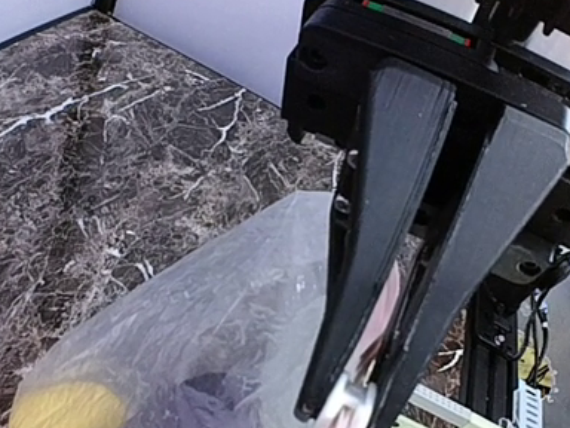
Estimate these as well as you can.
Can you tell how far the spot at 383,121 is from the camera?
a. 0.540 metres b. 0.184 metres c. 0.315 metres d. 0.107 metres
d. 0.107 metres
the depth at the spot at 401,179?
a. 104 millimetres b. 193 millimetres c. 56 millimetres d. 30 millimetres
a. 104 millimetres
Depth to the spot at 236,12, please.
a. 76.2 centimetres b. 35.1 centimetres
a. 76.2 centimetres
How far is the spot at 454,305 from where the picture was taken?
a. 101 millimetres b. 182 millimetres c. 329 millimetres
a. 101 millimetres
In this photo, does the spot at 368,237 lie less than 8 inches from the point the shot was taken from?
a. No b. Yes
b. Yes
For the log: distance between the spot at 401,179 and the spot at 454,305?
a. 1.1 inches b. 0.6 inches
a. 1.1 inches
